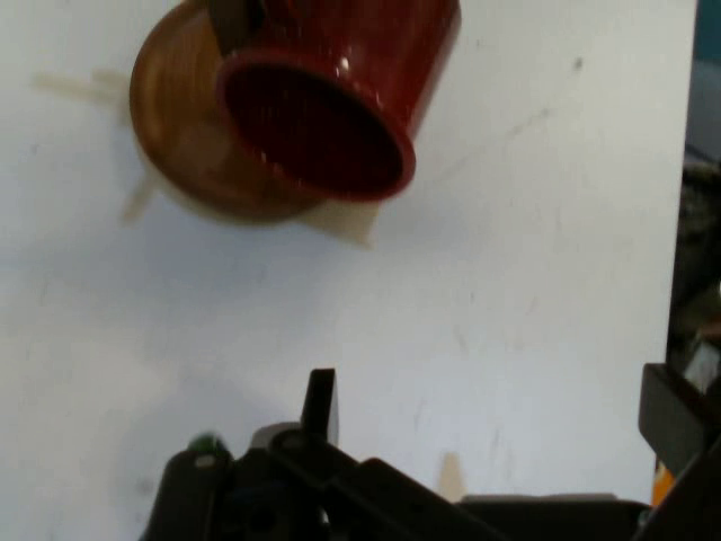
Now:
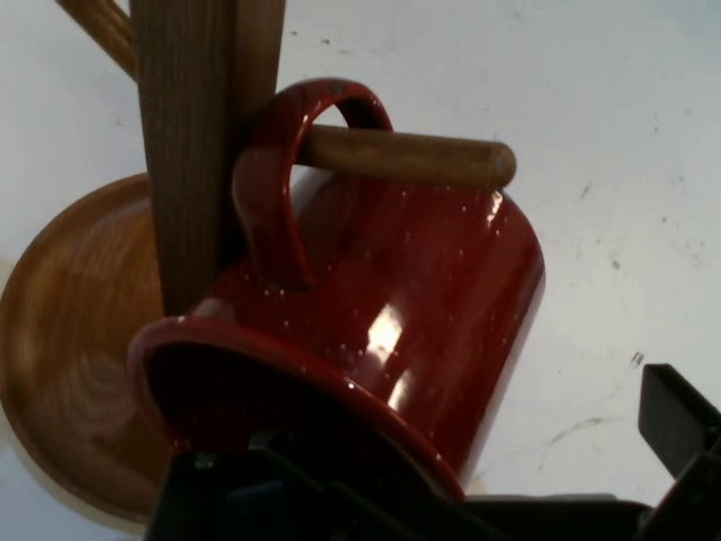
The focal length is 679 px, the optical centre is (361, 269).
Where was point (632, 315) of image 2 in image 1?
[575, 34]
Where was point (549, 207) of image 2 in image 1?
out of view
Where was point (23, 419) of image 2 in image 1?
[162, 167]
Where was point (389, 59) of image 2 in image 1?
out of view
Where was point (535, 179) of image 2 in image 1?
out of view
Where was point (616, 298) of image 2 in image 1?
[563, 23]
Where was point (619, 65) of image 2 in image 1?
out of view
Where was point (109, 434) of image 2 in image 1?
[216, 168]
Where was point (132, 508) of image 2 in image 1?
[239, 209]
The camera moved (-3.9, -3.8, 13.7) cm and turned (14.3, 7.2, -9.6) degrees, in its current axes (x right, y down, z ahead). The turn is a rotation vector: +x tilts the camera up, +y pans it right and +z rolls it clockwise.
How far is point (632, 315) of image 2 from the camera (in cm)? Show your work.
Match in image 1: (575, 34)
Lens distortion: small
With the camera's turn undone = (575, 34) rotated by (-14.3, -7.2, 9.6) degrees = (496, 244)
Disparity in x = 496 - 632 = -136 px
Pixels from centre = 496 - 361 = 135 px
Depth = (focal length * move right - pixels from centre * move ahead) / disparity = (679 * (-3.9) - 135 * 13.7) / (-136) = (-2648.1 - 1849.5) / (-136) = -4497.6 / (-136) = 33.1 cm
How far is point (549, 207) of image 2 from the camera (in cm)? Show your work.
Match in image 1: out of view, so can't triangulate
Depth ≈ 35.7 cm
